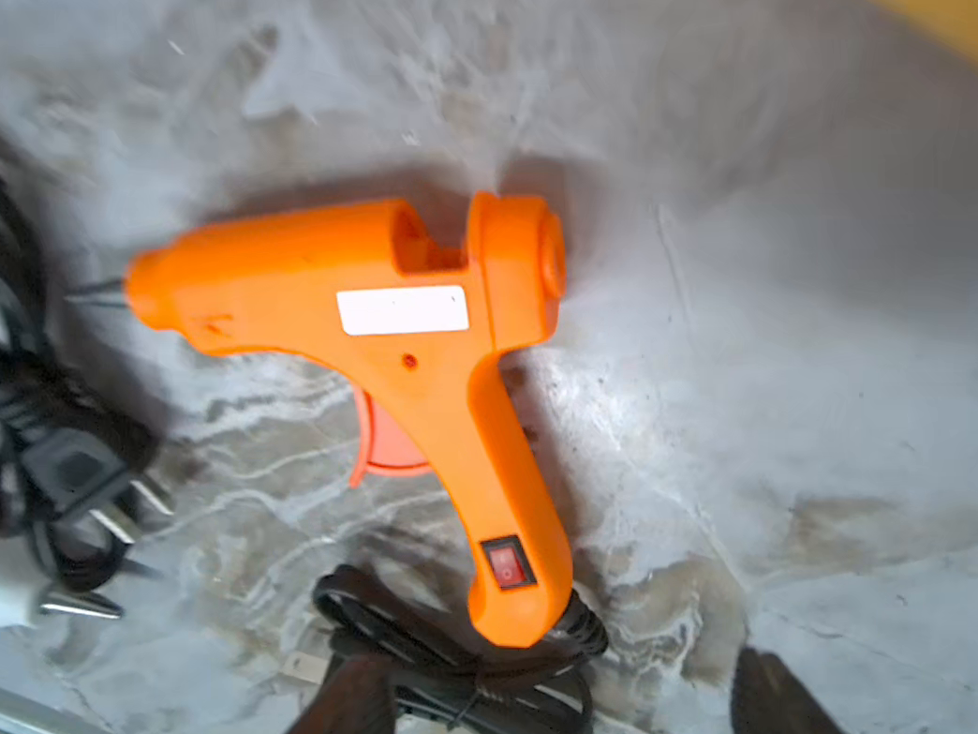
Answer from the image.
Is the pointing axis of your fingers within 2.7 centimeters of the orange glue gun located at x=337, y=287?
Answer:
No.
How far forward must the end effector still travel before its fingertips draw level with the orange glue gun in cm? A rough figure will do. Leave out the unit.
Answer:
6
